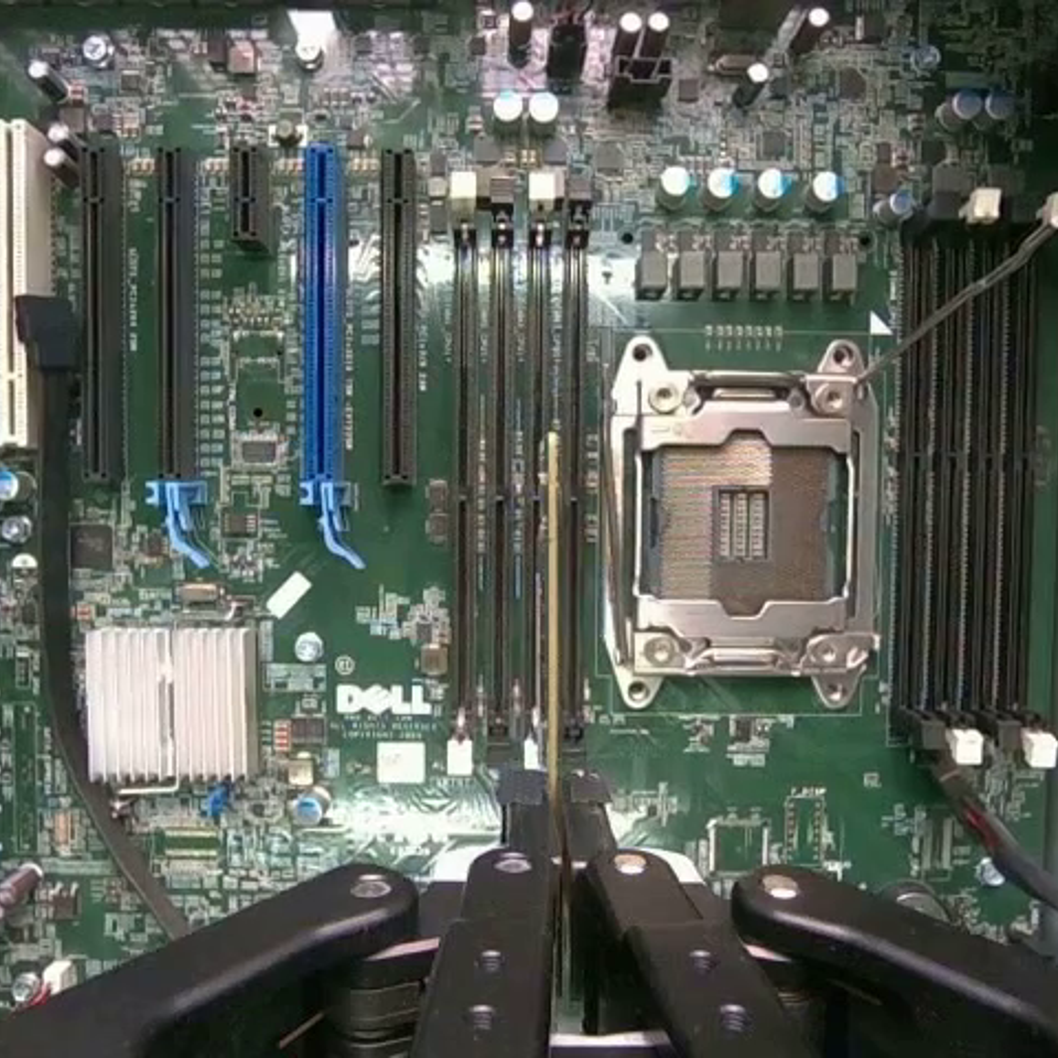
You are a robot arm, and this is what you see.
the silver heatsink seen at (168,688) width (real): 5 centimetres
the motherboard depth estimate: 24 centimetres
dist the silver heatsink seen at (168,688) to the motherboard seen at (492,450): 11 centimetres
